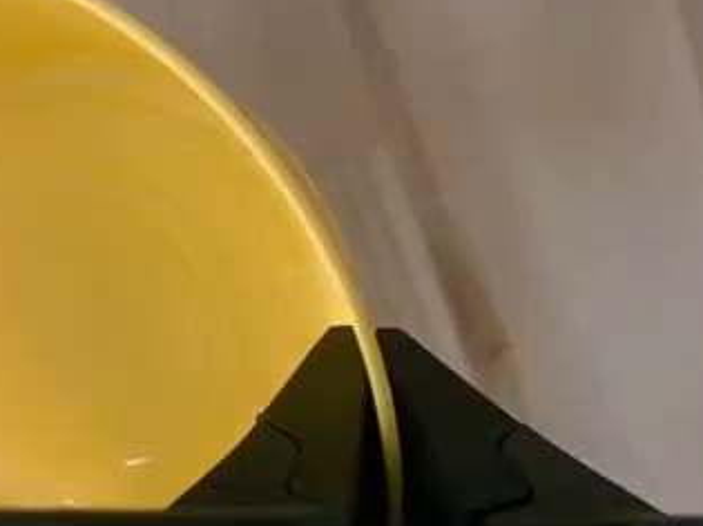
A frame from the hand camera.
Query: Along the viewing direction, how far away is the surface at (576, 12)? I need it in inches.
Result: Roughly 8.6 in
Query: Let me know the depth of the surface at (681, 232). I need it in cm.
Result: Roughly 23.2 cm
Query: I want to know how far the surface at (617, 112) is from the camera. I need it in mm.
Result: Roughly 225 mm
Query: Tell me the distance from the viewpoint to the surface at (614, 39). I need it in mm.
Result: Roughly 218 mm
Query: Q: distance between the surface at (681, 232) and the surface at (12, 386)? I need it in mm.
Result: Roughly 197 mm
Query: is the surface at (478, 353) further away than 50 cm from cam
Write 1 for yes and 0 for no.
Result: 0
